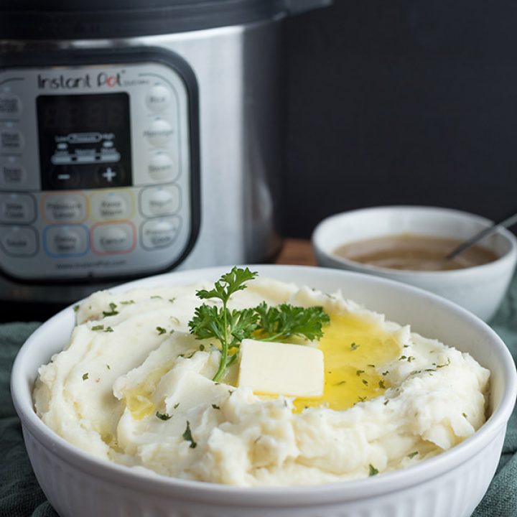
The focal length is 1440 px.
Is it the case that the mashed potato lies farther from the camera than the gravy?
nope

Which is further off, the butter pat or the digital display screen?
the digital display screen

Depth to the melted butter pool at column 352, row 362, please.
61.8 centimetres

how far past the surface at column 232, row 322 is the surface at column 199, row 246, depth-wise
15.2 centimetres

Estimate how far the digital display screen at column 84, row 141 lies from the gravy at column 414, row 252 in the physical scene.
21.5 centimetres

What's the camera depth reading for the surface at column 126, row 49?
71.5 centimetres

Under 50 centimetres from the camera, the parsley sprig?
nope

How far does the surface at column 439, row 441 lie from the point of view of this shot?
56.2 centimetres

